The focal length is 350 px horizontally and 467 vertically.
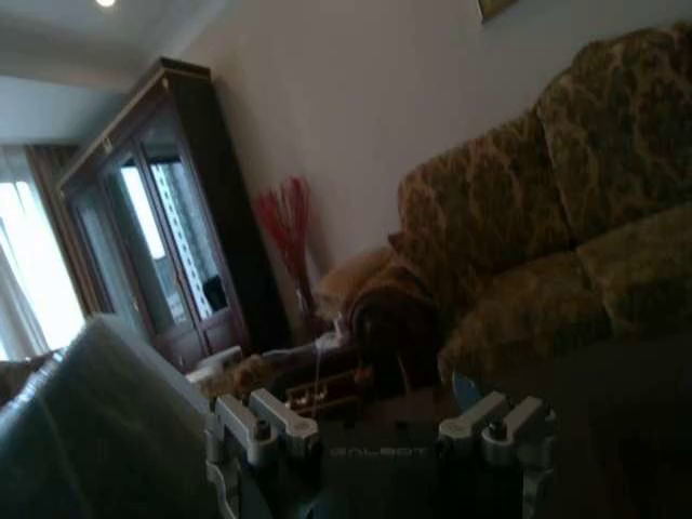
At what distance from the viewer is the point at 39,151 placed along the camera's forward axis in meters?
3.115

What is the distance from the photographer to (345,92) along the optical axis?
2226 mm

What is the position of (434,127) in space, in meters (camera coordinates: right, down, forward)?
(0.492, -0.595, 2.033)

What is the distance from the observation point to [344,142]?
2.285 m

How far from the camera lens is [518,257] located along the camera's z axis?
1.612 m

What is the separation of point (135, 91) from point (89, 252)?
4.345 ft

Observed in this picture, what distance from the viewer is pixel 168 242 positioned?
8.327 feet

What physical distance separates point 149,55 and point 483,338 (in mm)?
3087

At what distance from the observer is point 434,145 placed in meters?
2.049

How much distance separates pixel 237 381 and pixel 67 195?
9.494 ft

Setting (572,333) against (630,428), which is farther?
(572,333)

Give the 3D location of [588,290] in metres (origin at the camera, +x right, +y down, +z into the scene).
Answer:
(0.770, 0.063, 1.121)

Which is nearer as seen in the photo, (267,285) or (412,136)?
(412,136)

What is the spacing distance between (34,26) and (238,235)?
1613 mm

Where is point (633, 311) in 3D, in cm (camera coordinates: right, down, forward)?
(79.6, 10.1, 97.6)

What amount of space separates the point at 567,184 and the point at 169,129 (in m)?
2.343

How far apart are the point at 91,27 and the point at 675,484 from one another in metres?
3.333

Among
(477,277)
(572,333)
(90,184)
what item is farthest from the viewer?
(90,184)

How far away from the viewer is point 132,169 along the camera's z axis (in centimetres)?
260.0

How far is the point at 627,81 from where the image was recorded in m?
1.416

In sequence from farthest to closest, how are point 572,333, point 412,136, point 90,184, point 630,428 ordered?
1. point 90,184
2. point 412,136
3. point 572,333
4. point 630,428

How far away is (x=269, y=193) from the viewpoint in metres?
2.400

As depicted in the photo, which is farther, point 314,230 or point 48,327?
point 48,327
